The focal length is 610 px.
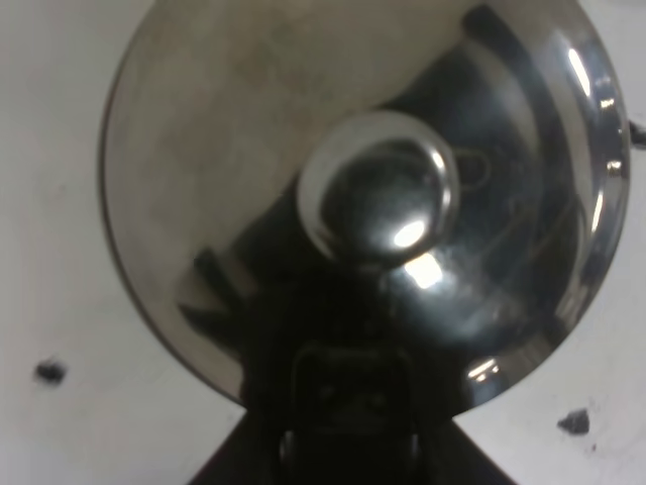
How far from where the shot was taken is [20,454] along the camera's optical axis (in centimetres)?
23.2

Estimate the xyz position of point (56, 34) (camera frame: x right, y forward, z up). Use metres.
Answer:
(-0.099, 0.225, 0.077)

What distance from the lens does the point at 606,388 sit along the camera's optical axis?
23.9cm

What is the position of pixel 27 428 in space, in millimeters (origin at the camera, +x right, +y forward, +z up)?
(-113, 232, -68)

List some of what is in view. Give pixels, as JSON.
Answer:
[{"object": "round knob", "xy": [382, 191]}, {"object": "pot", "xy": [352, 191]}]

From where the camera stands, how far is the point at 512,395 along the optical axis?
238mm

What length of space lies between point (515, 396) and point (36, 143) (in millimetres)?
203

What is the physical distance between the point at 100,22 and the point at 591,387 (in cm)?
23.0

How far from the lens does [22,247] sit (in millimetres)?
229

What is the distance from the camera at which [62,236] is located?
9.03 inches

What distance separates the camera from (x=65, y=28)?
22.5 cm

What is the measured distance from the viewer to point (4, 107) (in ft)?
0.74

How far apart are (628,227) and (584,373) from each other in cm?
5.8

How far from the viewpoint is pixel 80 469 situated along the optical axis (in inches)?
9.15
